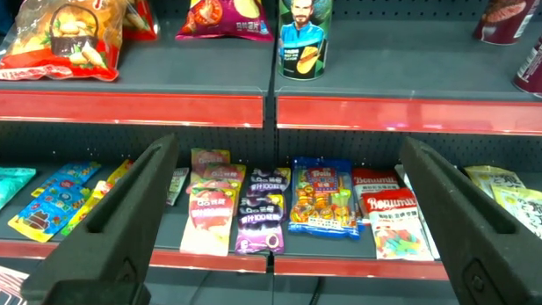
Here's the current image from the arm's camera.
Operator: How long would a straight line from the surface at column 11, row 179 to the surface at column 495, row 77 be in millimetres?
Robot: Around 1154 mm.
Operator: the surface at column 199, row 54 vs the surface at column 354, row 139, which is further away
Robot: The surface at column 354, row 139 is deeper.
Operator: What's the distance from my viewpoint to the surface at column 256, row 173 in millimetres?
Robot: 797 mm.
